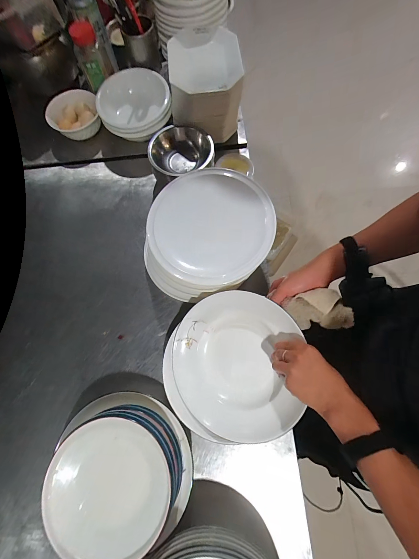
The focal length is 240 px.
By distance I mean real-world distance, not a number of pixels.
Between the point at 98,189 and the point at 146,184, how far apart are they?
0.537 ft

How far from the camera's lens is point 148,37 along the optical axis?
28.72 inches

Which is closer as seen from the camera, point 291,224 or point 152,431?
point 152,431

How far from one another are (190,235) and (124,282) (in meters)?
0.250

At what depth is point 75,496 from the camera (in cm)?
43.5

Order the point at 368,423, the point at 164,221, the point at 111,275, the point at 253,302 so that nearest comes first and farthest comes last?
1. the point at 368,423
2. the point at 253,302
3. the point at 164,221
4. the point at 111,275

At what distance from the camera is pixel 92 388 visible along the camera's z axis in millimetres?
598

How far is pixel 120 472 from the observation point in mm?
462

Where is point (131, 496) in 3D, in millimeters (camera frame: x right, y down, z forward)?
(-145, 405, 451)

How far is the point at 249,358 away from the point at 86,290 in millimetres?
474

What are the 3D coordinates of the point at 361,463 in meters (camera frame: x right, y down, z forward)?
(0.193, 0.234, 0.307)

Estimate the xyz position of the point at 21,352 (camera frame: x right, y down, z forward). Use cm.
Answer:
(-49.4, 19.2, 63.5)

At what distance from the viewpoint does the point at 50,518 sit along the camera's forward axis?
413mm

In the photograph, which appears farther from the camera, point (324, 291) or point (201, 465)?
point (201, 465)

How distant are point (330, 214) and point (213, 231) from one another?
1387 millimetres

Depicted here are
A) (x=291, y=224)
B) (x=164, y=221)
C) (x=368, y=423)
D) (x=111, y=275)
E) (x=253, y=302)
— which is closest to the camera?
(x=368, y=423)

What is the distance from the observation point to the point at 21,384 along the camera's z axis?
2.051 feet

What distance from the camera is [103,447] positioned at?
469mm

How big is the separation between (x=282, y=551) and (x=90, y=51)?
54.29 inches

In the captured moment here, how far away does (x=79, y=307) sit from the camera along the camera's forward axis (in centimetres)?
65.4

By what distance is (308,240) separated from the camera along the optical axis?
5.196ft

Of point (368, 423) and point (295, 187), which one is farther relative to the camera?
point (295, 187)

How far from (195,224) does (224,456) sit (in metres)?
0.545
